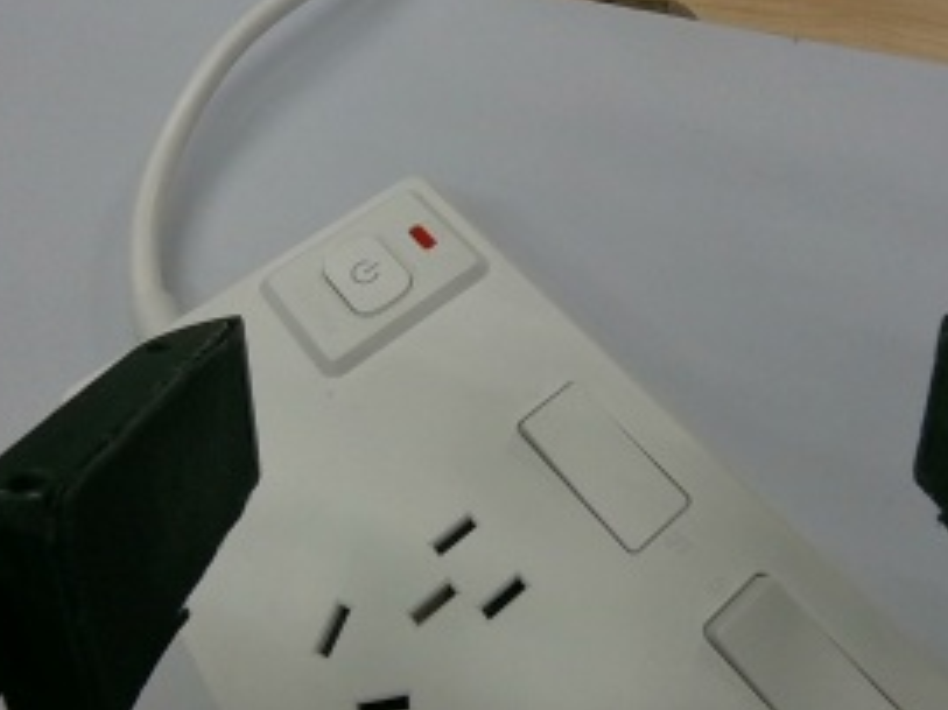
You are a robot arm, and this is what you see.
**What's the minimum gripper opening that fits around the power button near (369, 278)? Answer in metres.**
roughly 0.012 metres

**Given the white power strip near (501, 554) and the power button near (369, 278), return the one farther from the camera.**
The power button, by depth.

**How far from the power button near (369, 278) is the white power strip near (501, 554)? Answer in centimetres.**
5.9 centimetres

